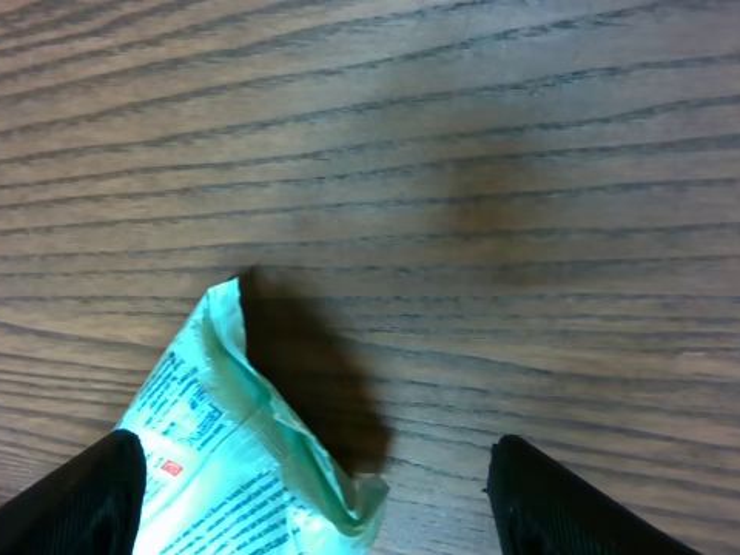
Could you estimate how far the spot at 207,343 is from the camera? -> 12.3 centimetres.
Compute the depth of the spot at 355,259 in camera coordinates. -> 13.5 centimetres.
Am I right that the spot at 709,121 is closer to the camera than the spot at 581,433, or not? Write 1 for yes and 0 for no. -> 1
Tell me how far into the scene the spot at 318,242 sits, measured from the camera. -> 13.5 centimetres.
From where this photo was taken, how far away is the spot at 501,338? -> 13.5 centimetres.
